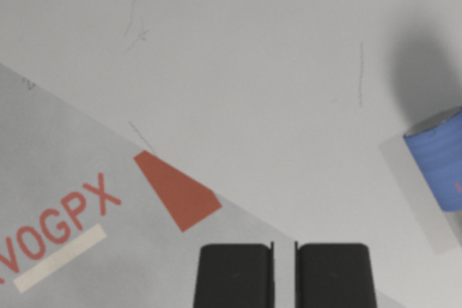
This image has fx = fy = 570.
Input: How far is the spot at pixel x=219, y=239 displaced sideways from the gripper fingers?
Output: Something like 2.7 cm left.
Input: How far in the gripper's pointing direction does the spot at pixel x=219, y=239 lie beyond the fingertips?
Output: Approx. 9.5 cm.
